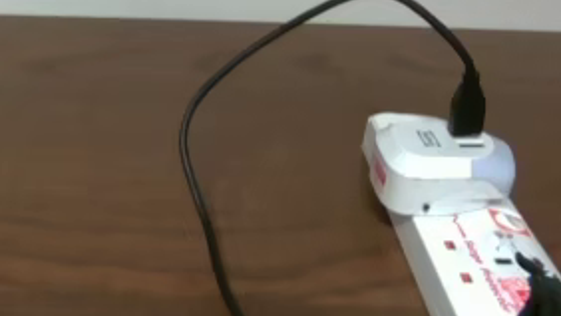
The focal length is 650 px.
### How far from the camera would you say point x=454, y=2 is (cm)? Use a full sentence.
Point x=454, y=2 lies at roughly 61.2 cm from the camera.

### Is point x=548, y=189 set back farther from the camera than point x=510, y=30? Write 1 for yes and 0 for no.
0

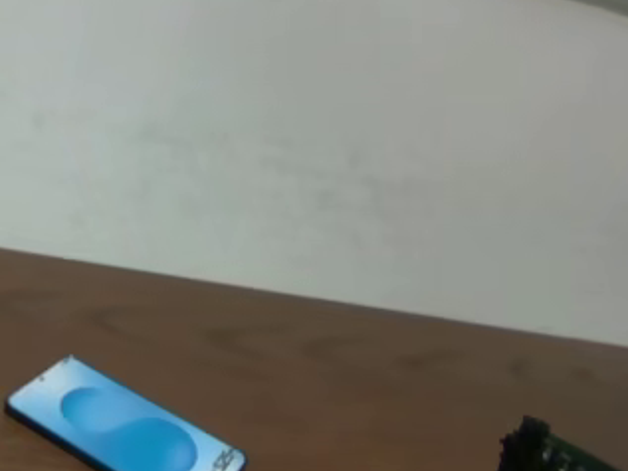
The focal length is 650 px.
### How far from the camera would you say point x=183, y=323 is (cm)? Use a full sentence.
Point x=183, y=323 lies at roughly 57.3 cm from the camera.

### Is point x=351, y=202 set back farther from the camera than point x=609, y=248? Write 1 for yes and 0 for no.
0

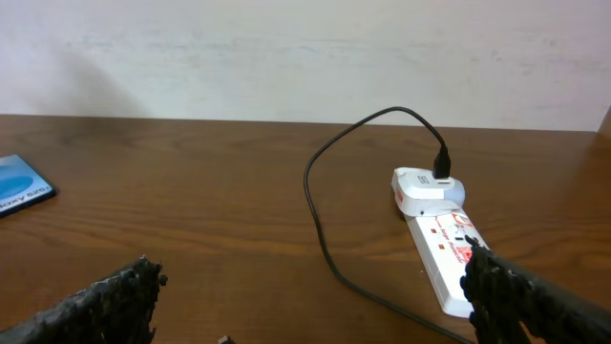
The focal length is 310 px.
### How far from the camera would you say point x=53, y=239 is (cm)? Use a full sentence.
Point x=53, y=239 lies at roughly 33.3 cm from the camera.

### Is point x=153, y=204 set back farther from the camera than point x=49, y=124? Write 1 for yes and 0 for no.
0

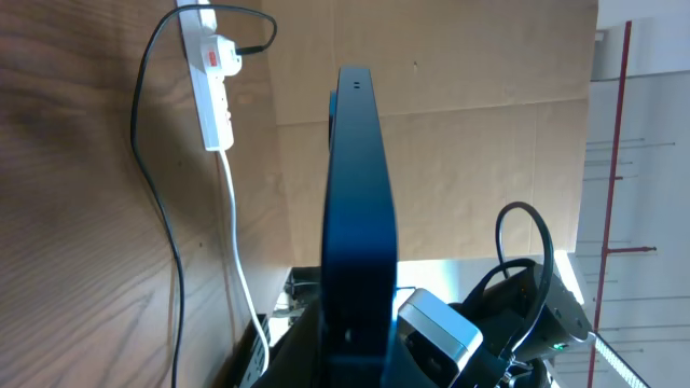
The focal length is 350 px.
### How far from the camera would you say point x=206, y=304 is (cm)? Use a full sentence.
Point x=206, y=304 lies at roughly 47.8 cm from the camera.

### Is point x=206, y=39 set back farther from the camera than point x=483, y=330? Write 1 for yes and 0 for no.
1

